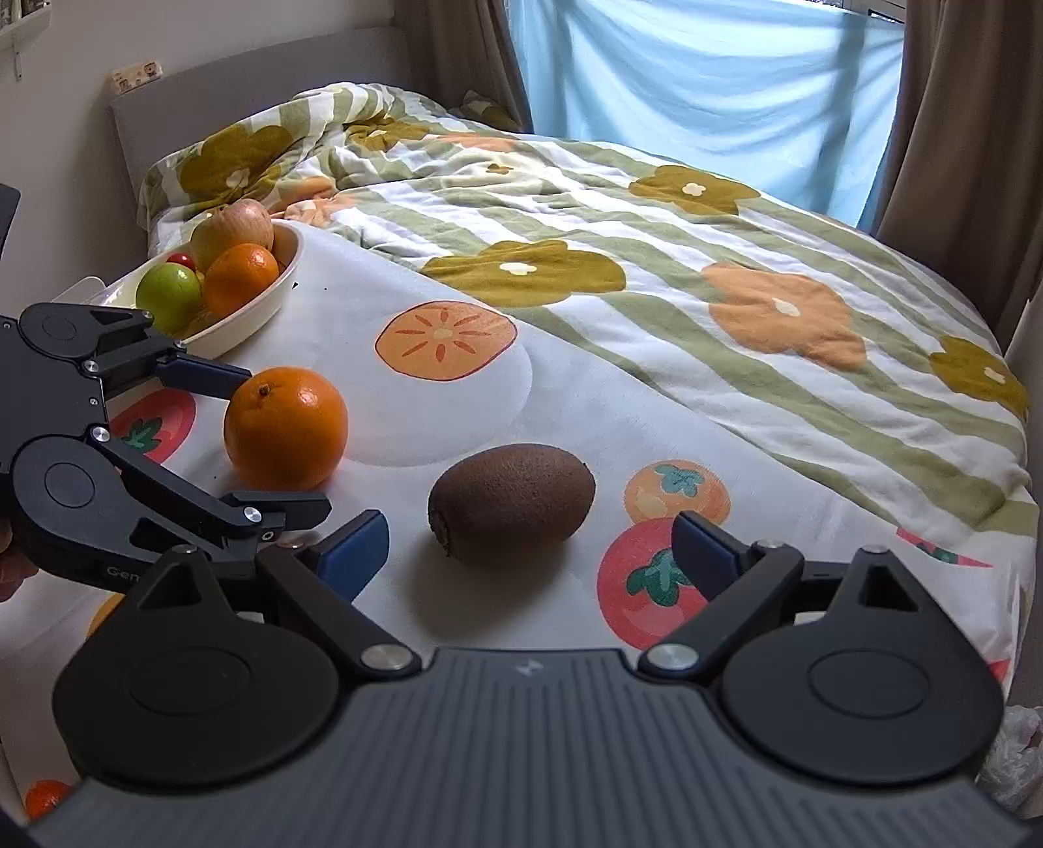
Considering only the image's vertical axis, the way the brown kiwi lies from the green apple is down.
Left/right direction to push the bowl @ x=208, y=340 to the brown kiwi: right.
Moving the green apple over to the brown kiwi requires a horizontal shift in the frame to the right.
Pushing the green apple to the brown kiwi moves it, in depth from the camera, closer
